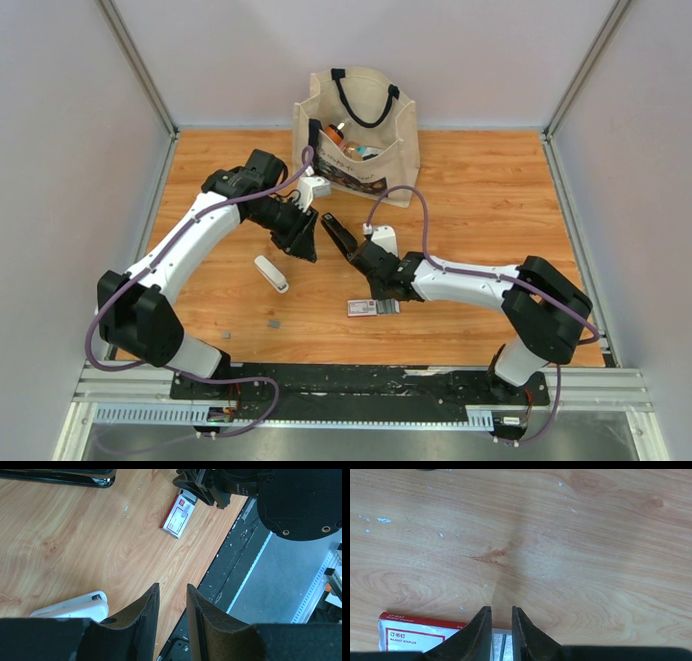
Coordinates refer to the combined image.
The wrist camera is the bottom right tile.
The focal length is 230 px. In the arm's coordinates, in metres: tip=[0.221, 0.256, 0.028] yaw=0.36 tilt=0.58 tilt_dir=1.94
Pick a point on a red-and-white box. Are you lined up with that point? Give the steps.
Red-and-white box: pixel (417, 636)
Where the gripper would land: (493, 604)
Gap right in the image ≈ -0.055 m
Gap up in the image ≈ -0.020 m
Image right, in the arm's axes = (cos(yaw), sin(yaw)) = (cos(0.36), sin(0.36)) = (0.936, 0.352)
Image up, in the arm's axes = (-sin(yaw), cos(yaw)) = (-0.352, 0.936)
Move = gap right × image right + gap up × image up = -0.055 × (0.936, 0.352) + (-0.020) × (-0.352, 0.936) = (-0.044, -0.038) m
Target = tip + move = (0.221, 0.256) + (-0.044, -0.038) = (0.177, 0.218) m
Distance to move = √((-0.044)² + (-0.038)²) = 0.058 m
Lined up (within 0.02 m)? 0.058 ≥ 0.02, so no
